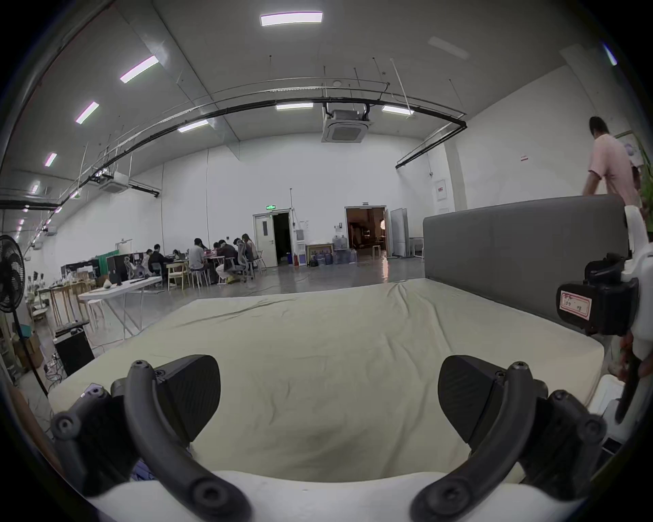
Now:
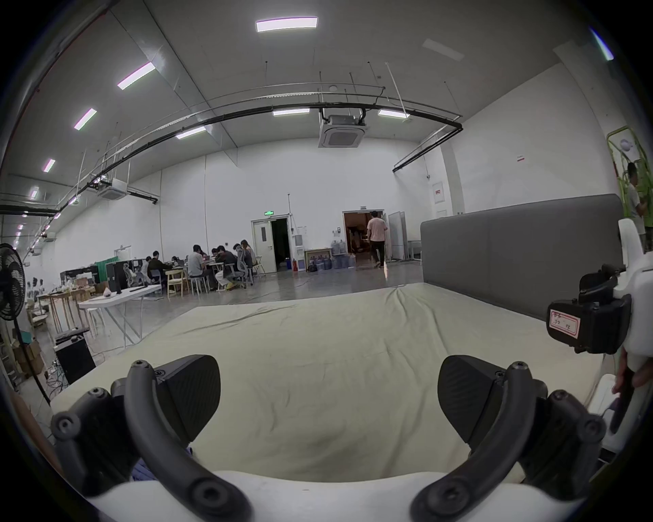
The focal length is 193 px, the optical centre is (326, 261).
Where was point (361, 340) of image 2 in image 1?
[362, 333]
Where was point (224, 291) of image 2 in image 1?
[225, 284]
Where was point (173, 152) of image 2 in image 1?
[175, 145]
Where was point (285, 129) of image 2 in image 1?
[288, 124]
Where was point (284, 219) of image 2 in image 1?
[285, 214]
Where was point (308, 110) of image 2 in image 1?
[312, 105]
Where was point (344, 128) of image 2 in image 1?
[347, 123]
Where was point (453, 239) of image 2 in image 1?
[456, 235]
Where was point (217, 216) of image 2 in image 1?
[219, 210]
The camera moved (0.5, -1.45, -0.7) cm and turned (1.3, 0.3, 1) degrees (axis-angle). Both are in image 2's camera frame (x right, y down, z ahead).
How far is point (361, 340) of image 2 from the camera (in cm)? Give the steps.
In image 1: (362, 333)
Lens distortion: small
Without the rotation = (362, 333) rotated by (-1.3, -0.3, -1) degrees = (363, 337)
Parallax in y = 337 - 340 = -3 px, too small to triangulate
Depth: about 72.7 cm
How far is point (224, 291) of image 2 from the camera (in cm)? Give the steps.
In image 1: (225, 284)
Lens distortion: too large to triangulate
Depth: about 444.4 cm
